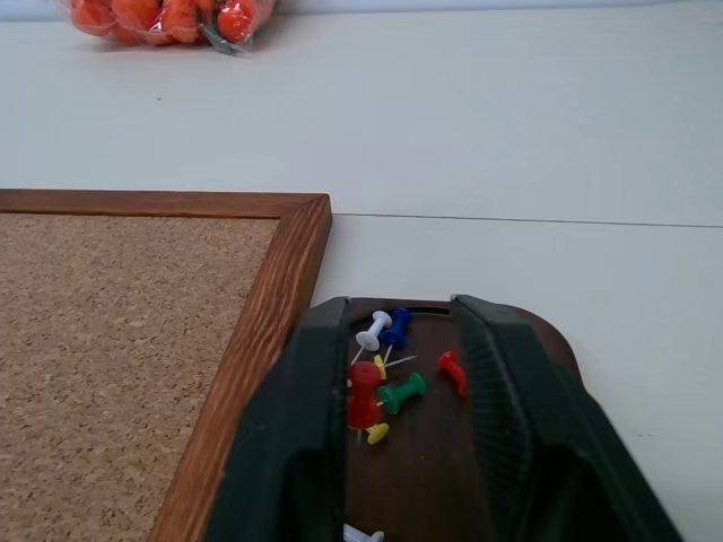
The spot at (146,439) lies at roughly 123 mm from the camera.
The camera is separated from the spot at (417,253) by 191 mm.
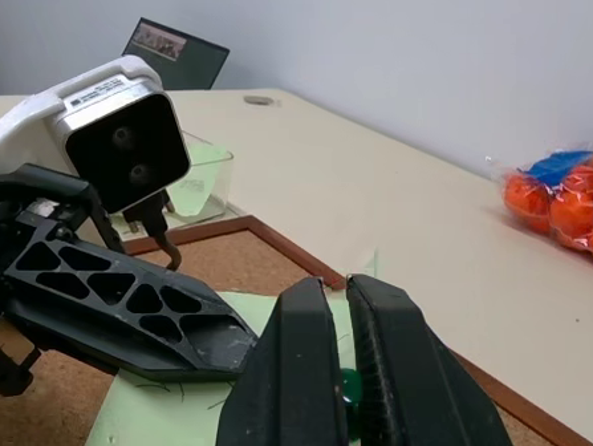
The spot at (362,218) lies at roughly 509 mm from the camera.
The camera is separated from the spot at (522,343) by 363 mm.
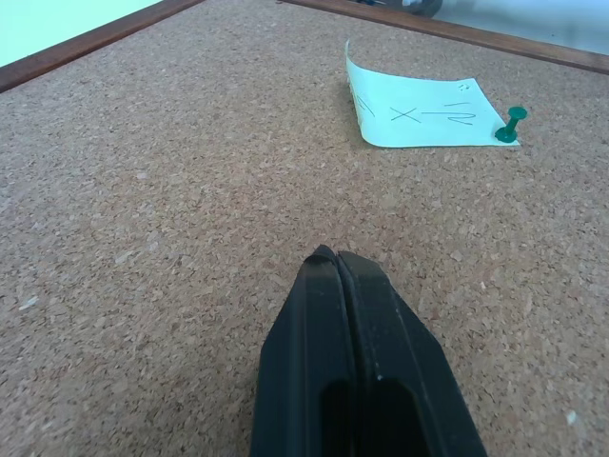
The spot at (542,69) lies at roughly 190 mm from the camera.
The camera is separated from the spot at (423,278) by 106 mm.
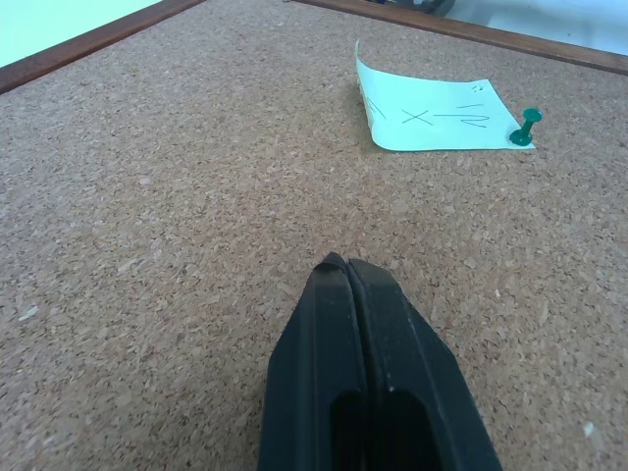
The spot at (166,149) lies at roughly 142 mm from the camera.
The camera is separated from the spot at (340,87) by 174 mm.
